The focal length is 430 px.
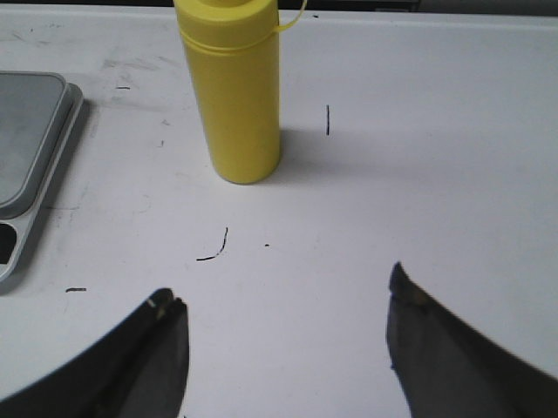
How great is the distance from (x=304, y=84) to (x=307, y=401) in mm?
296

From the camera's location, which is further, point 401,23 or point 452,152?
point 401,23

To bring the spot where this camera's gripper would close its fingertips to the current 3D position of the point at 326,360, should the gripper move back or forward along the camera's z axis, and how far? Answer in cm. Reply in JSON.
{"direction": "forward", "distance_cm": 18.2}

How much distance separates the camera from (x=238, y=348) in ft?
0.997

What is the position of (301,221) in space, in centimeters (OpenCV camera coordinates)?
(2.1, 1.9, 35.8)

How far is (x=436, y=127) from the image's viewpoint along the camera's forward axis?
0.409m

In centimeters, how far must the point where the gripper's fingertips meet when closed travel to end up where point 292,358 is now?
20.0

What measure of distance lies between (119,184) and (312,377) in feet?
0.747

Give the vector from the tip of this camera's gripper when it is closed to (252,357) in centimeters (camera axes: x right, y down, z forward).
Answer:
(-2.0, 7.9, 18.4)

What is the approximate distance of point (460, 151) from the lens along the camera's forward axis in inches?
15.49

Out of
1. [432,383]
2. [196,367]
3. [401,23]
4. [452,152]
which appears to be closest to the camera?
[432,383]

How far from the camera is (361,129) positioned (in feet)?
1.342

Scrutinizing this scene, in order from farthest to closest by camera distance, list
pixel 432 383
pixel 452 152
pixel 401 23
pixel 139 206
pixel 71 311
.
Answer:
pixel 401 23 → pixel 452 152 → pixel 139 206 → pixel 71 311 → pixel 432 383

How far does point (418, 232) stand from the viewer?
35.0 centimetres

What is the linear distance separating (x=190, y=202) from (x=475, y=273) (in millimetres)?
236

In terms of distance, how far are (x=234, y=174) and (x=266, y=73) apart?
0.108 meters

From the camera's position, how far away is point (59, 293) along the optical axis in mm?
327

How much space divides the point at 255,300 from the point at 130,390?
24.7 cm

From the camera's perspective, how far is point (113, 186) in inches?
14.86

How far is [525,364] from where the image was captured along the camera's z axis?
0.074 meters

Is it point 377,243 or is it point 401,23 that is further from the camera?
point 401,23

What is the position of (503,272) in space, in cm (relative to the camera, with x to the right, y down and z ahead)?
(17.4, 5.6, 33.1)

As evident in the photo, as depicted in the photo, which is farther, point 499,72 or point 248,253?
point 499,72

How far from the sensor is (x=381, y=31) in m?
0.482

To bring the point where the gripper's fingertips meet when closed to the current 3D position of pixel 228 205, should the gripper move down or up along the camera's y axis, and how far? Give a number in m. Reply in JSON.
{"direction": "up", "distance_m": 0.026}

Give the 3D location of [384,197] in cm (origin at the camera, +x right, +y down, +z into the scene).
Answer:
(9.2, -0.1, 36.9)

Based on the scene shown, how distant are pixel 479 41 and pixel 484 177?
0.601 ft
